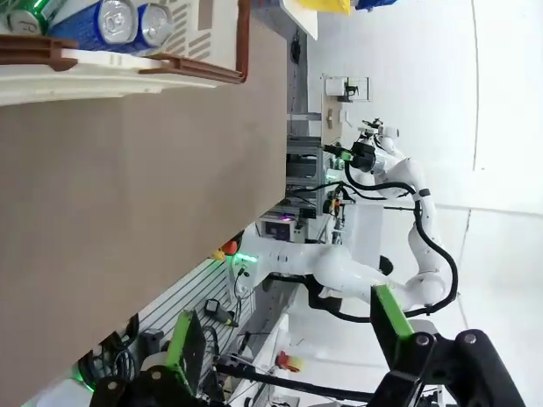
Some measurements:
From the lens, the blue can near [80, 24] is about 22.8cm away.
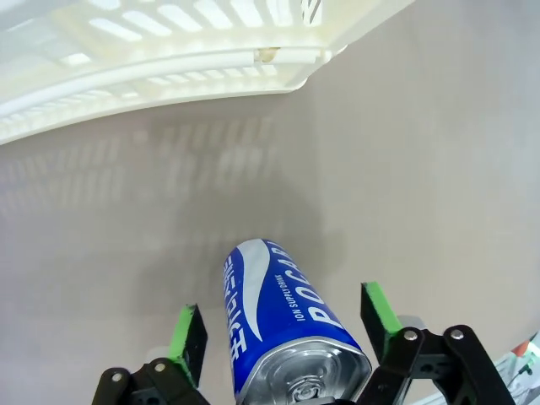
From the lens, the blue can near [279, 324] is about 10.7cm away.
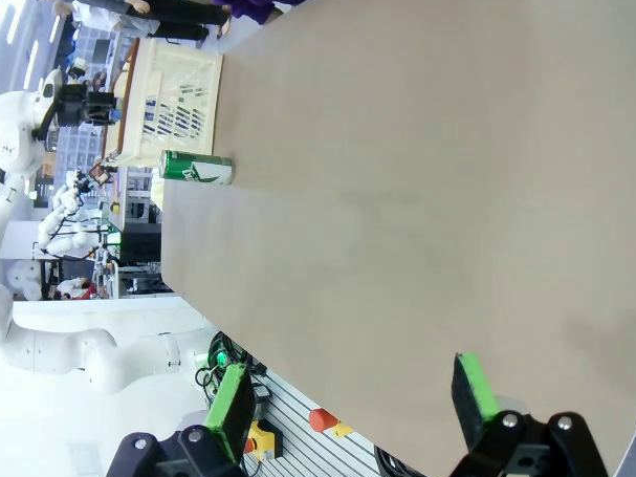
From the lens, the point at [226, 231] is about 68.1cm away.
